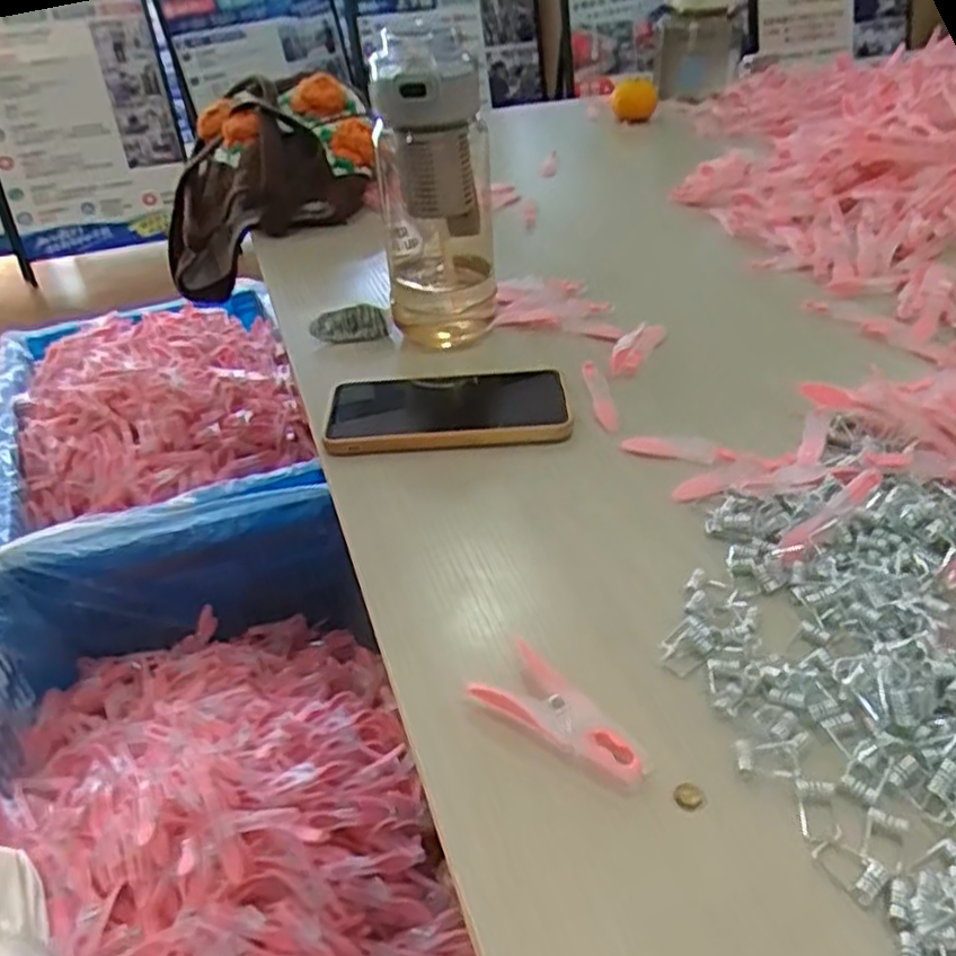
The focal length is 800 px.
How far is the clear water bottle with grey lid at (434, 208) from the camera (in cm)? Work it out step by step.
Edge pixels: (420, 29), (444, 349)
Real size ≈ 22.6 cm
Size in pixels = √((444 − 420)² + (349 − 29)²) = 321 px
Distance = focal length × real size / size in pixels = 800 × 22.6 / 321 = 56.3 cm
